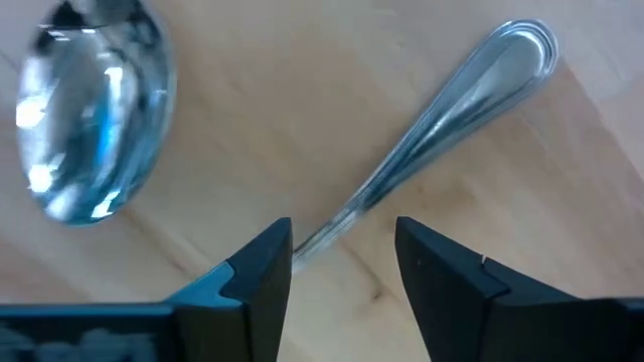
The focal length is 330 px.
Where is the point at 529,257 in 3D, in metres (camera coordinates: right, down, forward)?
(0.080, 0.030, 0.124)

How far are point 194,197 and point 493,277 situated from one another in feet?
0.32

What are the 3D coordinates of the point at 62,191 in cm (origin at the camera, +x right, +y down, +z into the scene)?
(-8.2, 0.4, 10.3)

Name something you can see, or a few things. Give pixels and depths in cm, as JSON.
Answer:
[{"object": "shiny bowl", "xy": [87, 131], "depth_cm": 9.8}, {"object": "silver fork", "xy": [442, 115], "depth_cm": 10.6}]

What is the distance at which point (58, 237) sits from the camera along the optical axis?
0.13m

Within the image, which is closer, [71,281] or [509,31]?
[509,31]

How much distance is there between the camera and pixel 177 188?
4.68 inches

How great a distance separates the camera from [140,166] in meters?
0.10

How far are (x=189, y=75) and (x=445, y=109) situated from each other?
0.08 m

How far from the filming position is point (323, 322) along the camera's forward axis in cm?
13.9

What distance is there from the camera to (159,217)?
0.406 ft

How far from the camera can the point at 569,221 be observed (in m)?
0.12

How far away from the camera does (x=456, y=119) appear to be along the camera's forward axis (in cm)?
10.6

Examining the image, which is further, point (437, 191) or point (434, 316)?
point (437, 191)

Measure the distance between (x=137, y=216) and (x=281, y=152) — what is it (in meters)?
0.06

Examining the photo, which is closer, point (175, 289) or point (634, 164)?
point (634, 164)

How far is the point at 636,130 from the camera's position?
105 millimetres
